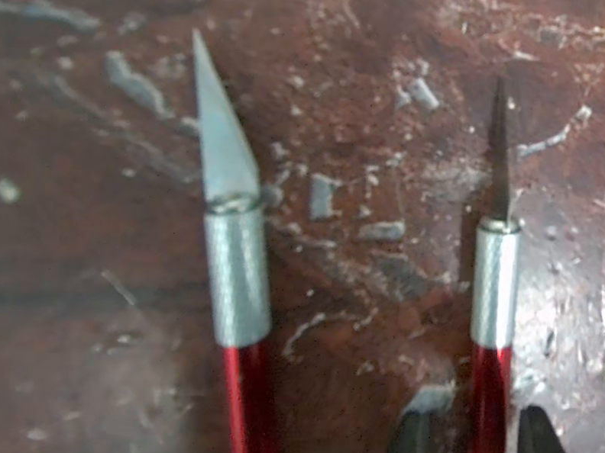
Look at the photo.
(1) Give the depth of the point at x=59, y=58 relative to the camera.
Options: 2.2 inches | 5.2 inches | 3.4 inches | 7.9 inches
Solution: 3.4 inches
(2) Can you tell how far the point at x=143, y=125 is from the camera?
Options: 6.2 inches | 3.5 inches
Solution: 3.5 inches
(3) Depth reading at the point at x=279, y=73?
Options: 3.3 inches | 5.9 inches
Solution: 3.3 inches
(4) From the camera, how far is the point at x=327, y=16?
Options: 3.2 inches | 5.9 inches
Solution: 3.2 inches
